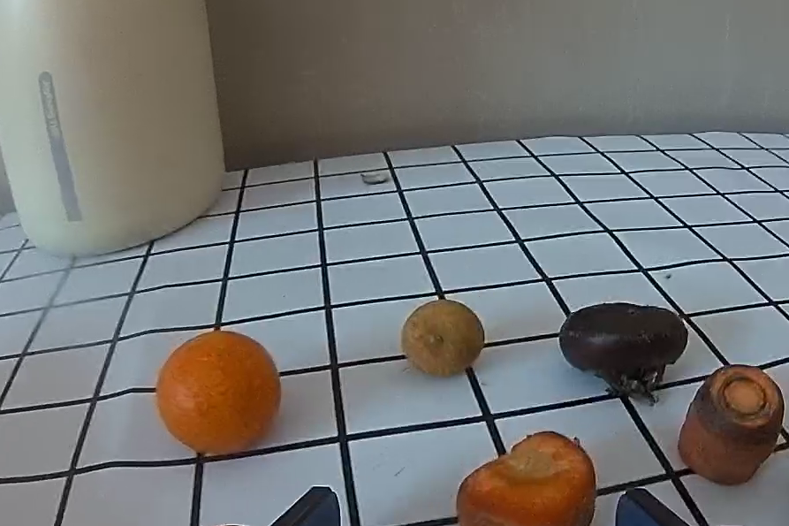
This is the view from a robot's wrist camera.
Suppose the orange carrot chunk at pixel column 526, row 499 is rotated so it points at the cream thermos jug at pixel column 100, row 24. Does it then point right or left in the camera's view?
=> Left.
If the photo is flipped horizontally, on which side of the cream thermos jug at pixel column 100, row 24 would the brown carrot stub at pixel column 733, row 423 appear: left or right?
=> Left.
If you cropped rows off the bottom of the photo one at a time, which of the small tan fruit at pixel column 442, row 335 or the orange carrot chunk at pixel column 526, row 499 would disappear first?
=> The orange carrot chunk.
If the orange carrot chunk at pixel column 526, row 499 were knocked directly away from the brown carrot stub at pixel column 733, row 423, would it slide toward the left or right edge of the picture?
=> Left.
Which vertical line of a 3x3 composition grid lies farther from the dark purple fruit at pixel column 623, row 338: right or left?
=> Left.
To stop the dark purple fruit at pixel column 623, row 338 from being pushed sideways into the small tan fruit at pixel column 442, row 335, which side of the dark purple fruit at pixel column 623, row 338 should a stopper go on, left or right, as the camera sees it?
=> Left.
